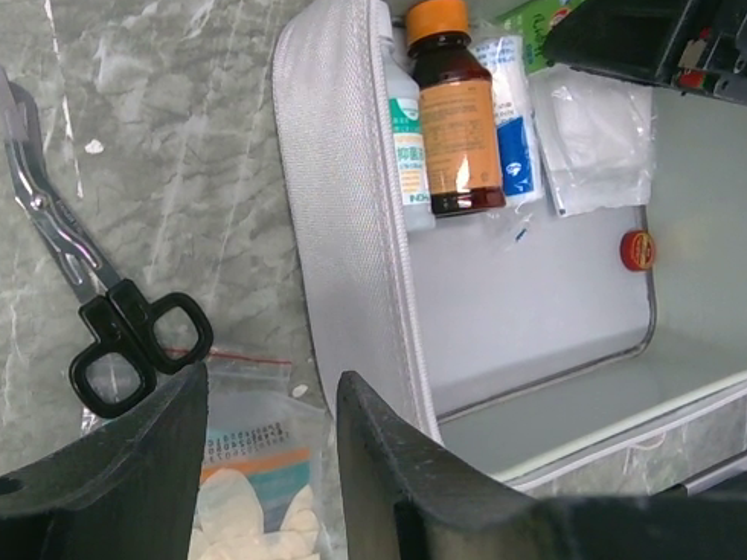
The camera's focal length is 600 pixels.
Question: How should I move, left or right, to get my gripper in line with the orange cap at <441, 16>?
Answer: For the orange cap at <441, 16>, it's right.

Question: Along the tool's pointing axis, how far past the tip is the white bottle?
Answer: Approx. 5.9 inches.

Question: distance left right from fingers to the white bottle?
Answer: Approximately 2.0 inches to the right.

Question: Figure out the distance from the fingertips to the green box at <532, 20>.
Answer: Close to 10.0 inches.

Question: In the direction the gripper is pointing, how far off is the orange cap at <441, 16>?
Answer: Still 7.7 inches.

